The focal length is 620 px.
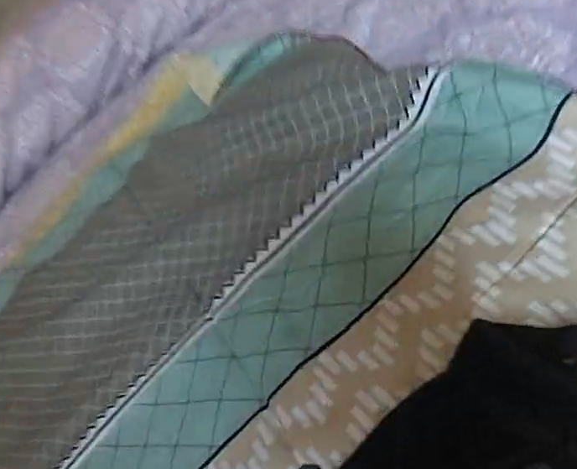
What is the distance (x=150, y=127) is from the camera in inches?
22.72

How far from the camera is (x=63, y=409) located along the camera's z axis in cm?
38.0

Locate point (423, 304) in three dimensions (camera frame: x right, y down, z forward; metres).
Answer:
(0.059, 0.031, 0.272)

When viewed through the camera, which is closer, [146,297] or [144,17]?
[146,297]

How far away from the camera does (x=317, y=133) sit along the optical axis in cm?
40.6

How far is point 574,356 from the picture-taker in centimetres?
20.9

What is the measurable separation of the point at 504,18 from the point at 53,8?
0.626 m

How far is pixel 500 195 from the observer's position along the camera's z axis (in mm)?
286

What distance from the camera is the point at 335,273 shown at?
31.8 centimetres

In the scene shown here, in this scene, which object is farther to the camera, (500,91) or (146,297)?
(146,297)

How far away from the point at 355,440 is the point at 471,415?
5.3cm

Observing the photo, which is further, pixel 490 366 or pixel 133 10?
pixel 133 10

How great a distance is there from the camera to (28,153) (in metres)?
0.759

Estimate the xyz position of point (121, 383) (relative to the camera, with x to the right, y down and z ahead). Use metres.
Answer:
(-0.102, 0.084, 0.362)

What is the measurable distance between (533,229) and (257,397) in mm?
150

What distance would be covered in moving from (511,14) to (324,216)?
0.602 ft

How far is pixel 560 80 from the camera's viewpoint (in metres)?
0.309
